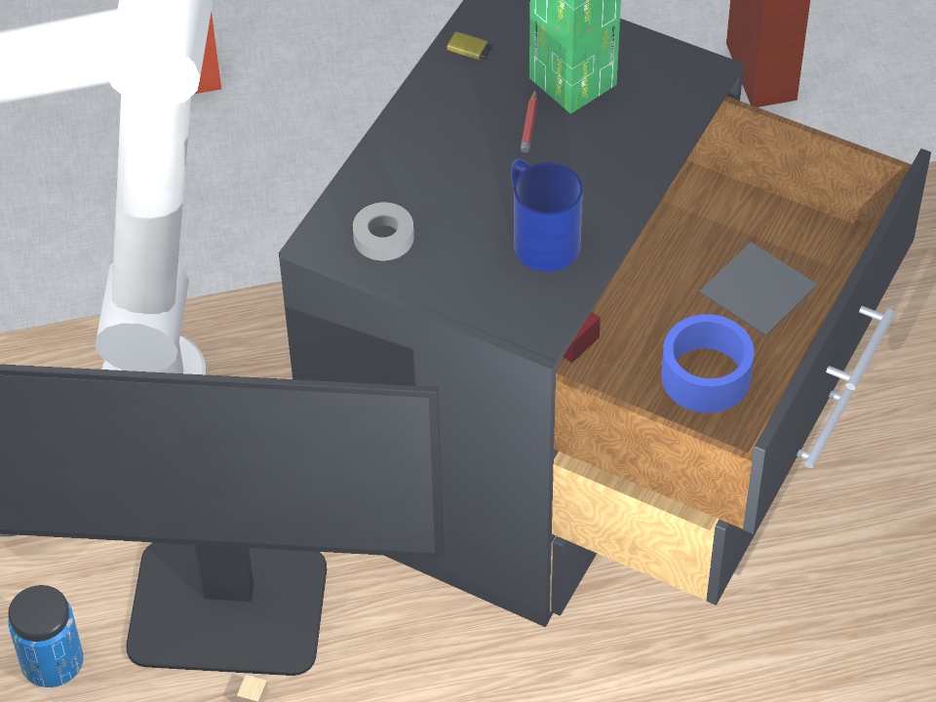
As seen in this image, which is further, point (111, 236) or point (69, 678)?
point (111, 236)

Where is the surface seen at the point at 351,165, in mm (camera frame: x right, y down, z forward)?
(-125, -199, 2757)

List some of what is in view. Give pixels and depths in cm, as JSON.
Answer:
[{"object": "jar", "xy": [45, 636], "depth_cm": 286.3}]

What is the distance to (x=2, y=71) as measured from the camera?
2.72 metres

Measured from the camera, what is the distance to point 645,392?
2771 mm

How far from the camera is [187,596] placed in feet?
9.88

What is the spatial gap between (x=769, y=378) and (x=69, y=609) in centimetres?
82.4

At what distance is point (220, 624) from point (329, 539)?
0.683 feet

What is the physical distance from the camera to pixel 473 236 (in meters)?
2.70

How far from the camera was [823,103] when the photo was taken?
15.261 ft

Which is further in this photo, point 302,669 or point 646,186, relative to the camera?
point 302,669

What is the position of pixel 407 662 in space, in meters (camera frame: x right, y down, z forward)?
(-0.070, 0.358, 2.966)

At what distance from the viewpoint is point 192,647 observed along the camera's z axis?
2.97 metres

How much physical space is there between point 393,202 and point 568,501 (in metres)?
0.38

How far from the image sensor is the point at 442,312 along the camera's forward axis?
2.64m

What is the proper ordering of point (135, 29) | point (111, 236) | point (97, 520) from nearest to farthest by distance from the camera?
1. point (135, 29)
2. point (97, 520)
3. point (111, 236)

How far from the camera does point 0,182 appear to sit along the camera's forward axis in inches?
179.58

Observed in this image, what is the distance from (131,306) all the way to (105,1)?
1929mm
